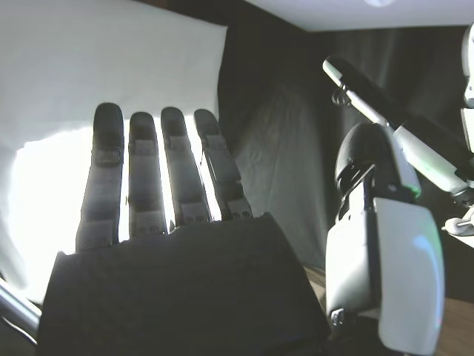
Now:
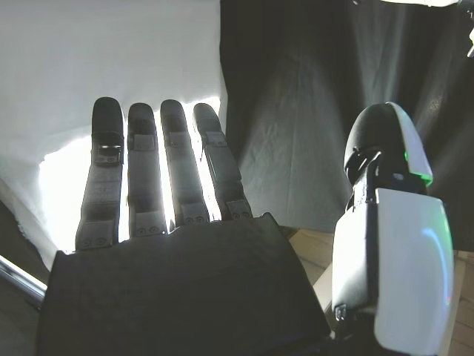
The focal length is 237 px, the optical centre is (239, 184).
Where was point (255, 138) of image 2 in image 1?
[239, 161]
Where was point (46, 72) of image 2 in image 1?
[47, 60]
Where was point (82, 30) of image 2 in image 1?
[92, 29]
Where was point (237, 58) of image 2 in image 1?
[233, 83]
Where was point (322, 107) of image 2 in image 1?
[306, 141]
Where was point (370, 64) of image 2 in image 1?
[352, 109]
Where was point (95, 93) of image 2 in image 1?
[92, 91]
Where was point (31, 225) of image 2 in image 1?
out of view
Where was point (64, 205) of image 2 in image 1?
[34, 198]
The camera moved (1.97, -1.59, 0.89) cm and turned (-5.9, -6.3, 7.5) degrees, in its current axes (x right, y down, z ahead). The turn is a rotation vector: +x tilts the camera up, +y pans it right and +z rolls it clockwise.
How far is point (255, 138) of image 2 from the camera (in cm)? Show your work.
Same point in image 1: (239, 161)
Lens distortion: small
With the camera's turn undone = (239, 161) rotated by (5.9, 6.3, -7.5) degrees = (261, 134)
Parallax in x = 261 - 255 = 6 px, too small to triangulate
Depth by eye: about 90.6 cm
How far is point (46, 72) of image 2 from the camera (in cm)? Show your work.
Same point in image 1: (47, 60)
Lens distortion: too large to triangulate
Depth by eye: about 39.1 cm
